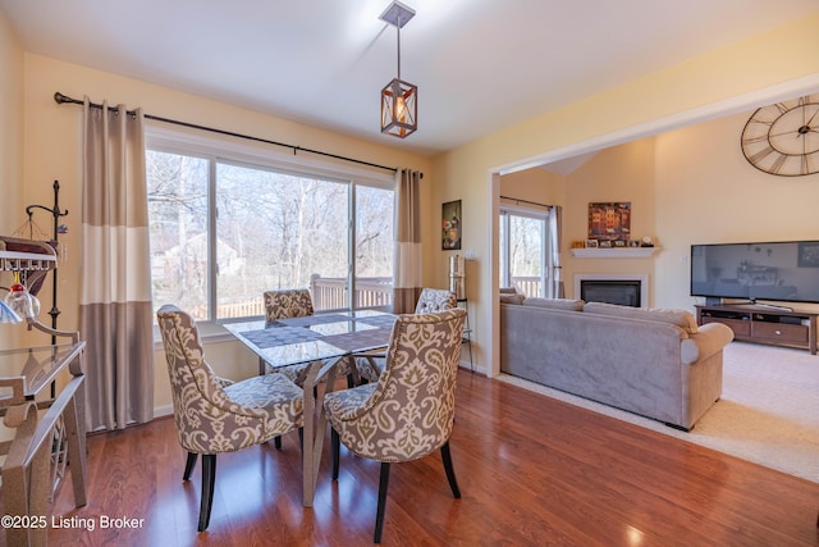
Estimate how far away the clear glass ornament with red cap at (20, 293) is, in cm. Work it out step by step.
Endpoints: (13, 274), (39, 314)
True size ≈ 19.6 cm
Size in the image = √((39 - 13)² + (314 - 274)²) = 48 px
Focal length ≈ 340 px
Distance from the camera = focal length · true size / size in the image = 340 · 19.6 / 48 = 138.8 cm
